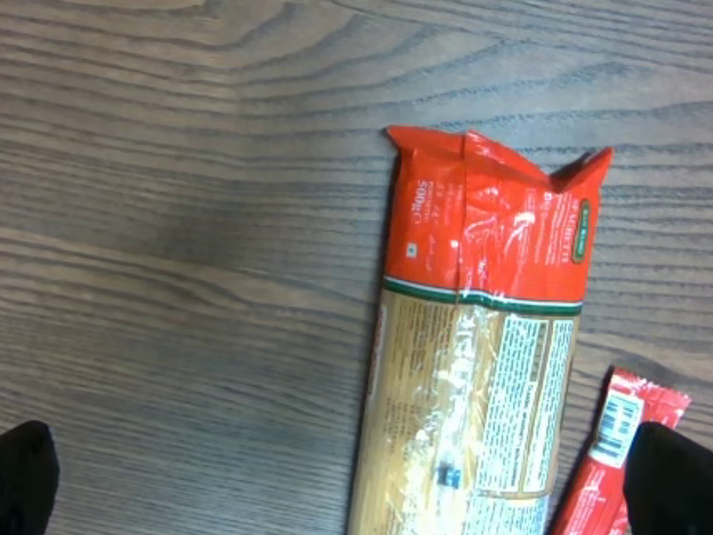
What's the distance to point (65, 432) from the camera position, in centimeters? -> 25.4 centimeters.
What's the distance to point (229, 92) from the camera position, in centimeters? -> 23.5 centimeters.
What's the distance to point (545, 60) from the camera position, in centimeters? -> 23.6 centimeters.
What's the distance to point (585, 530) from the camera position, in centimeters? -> 25.3 centimeters.
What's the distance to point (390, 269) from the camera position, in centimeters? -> 22.5 centimeters.
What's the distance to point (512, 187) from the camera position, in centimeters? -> 20.8 centimeters.
